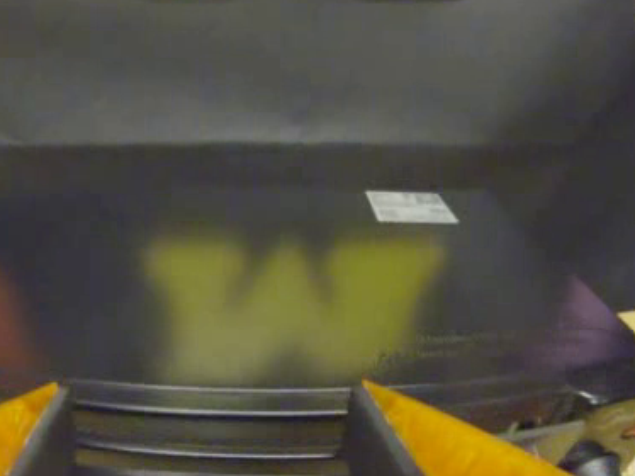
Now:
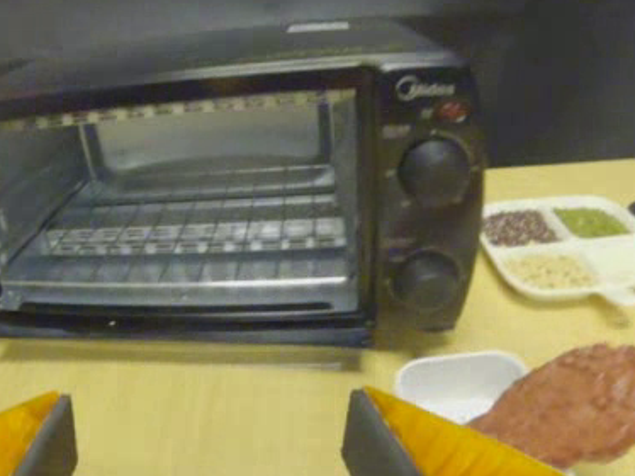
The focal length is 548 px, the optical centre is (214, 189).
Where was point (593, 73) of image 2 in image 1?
[625, 208]
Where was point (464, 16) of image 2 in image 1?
[519, 148]
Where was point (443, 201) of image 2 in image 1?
out of view
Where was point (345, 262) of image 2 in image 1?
out of view
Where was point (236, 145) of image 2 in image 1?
hidden
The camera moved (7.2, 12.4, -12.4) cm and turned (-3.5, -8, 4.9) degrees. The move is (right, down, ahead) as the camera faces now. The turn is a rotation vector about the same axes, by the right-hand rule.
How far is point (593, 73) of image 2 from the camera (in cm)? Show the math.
Same point in image 1: (625, 208)
Lens distortion: too large to triangulate
Depth ≈ 57.2 cm
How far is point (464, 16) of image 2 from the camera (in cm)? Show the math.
Same point in image 1: (519, 148)
Lens distortion: too large to triangulate
Depth ≈ 57.4 cm
